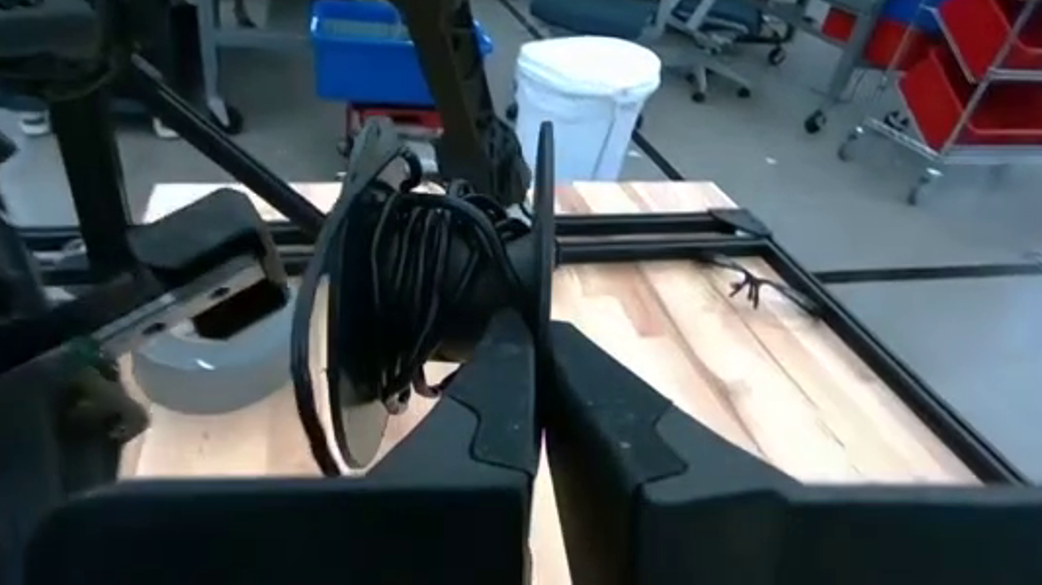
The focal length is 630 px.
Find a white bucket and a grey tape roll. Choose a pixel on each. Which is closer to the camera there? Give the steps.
White bucket: pixel (589, 77), depth ≈ 178.8 cm
Grey tape roll: pixel (198, 376), depth ≈ 46.8 cm
Depths: 46.8 < 178.8
Closer to the camera: grey tape roll
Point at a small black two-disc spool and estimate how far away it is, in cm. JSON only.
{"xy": [429, 261], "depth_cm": 12.9}
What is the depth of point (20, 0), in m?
0.197
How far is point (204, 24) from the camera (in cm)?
222.3
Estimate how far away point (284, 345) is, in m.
0.499
